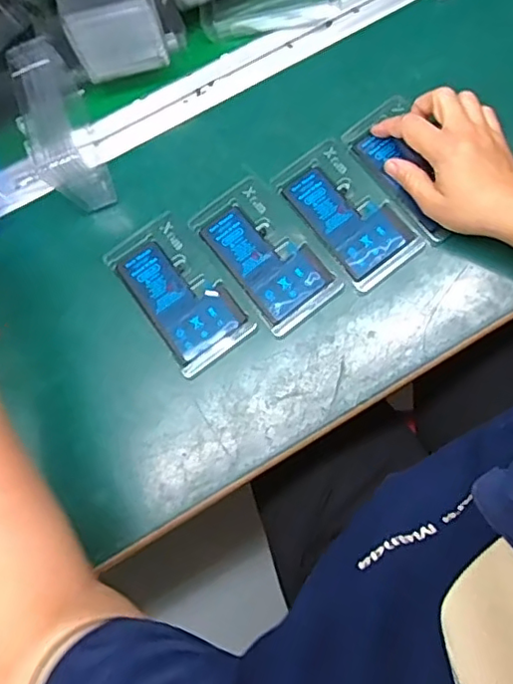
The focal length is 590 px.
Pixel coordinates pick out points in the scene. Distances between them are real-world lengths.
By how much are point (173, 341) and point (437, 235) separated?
0.234 m

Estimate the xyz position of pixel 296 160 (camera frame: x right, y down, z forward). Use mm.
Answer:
(35, -159, 506)

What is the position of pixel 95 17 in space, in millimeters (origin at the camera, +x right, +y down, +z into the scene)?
(-129, -260, 464)

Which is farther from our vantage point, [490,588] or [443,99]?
[443,99]

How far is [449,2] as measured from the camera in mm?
520

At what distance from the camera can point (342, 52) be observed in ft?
1.740

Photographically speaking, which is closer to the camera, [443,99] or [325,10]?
[443,99]

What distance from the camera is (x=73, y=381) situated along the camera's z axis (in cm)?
50.1

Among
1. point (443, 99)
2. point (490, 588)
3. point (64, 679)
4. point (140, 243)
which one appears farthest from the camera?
point (140, 243)

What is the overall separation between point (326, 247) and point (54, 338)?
0.239 meters

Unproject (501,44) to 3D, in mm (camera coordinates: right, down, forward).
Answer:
(227, -276, 513)

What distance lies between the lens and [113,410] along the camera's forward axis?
49.3 cm

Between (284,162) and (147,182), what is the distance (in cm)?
12.1

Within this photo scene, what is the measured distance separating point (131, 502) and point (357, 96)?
0.397 meters

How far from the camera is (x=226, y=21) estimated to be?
0.537m

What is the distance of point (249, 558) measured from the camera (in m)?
1.086

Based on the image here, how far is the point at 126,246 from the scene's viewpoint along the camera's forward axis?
1.648ft

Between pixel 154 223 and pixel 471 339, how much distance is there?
0.281m

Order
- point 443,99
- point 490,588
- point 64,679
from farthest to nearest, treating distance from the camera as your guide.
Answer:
point 443,99 → point 64,679 → point 490,588

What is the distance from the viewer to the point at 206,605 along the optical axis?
1015mm

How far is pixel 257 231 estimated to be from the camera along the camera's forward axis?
496 mm

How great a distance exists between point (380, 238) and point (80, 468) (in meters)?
0.304
